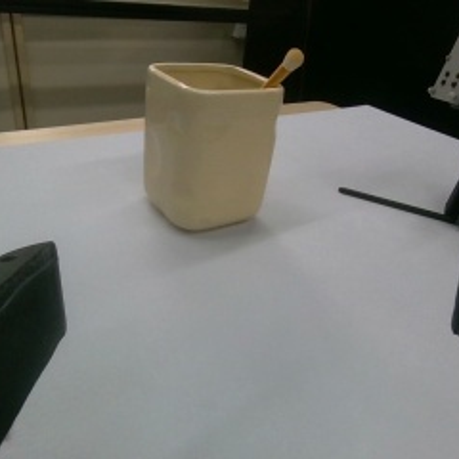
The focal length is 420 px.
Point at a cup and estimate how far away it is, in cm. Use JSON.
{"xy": [211, 109], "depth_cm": 26.5}
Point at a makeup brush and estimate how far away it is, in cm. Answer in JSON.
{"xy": [293, 60], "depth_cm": 28.3}
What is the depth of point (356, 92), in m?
1.358
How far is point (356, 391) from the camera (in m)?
0.214
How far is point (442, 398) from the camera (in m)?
0.216
